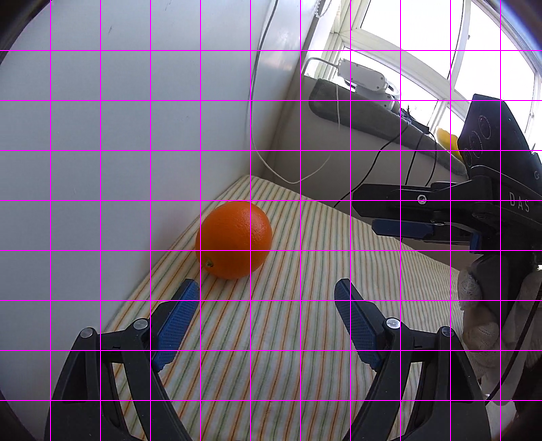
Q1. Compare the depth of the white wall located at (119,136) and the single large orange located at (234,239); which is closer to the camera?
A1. The white wall

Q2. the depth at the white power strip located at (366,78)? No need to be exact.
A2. About 33cm

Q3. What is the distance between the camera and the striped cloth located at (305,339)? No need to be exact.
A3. About 15cm

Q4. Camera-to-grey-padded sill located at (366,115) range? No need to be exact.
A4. About 35cm

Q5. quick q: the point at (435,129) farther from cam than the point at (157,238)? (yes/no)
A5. Yes

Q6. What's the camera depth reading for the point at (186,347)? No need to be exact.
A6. About 12cm

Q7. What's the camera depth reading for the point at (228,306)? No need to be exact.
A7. About 16cm

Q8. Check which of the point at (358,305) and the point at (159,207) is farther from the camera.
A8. The point at (159,207)

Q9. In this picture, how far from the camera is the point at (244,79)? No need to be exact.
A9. About 18cm

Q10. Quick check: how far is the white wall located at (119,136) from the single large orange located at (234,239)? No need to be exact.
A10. About 11cm

